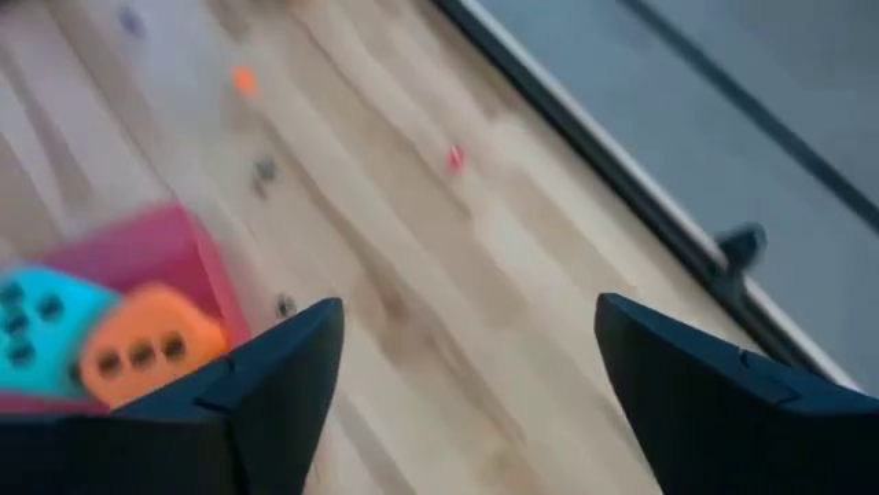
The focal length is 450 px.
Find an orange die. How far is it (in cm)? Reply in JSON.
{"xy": [157, 338], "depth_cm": 31.3}
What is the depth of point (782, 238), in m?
1.35
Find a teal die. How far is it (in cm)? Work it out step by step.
Position in the image: (56, 304)
Endpoints: (42, 396), (62, 274)
Apparent span = sqrt((62 - 42)^2 + (396 - 274)^2) = 124 px
Physical span ≈ 8.5 cm
Distance = focal length * physical span / apparent span = 450 * 8.5 / 124 = 30.8 cm
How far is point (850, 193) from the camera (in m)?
1.41
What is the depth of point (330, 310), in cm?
9.7
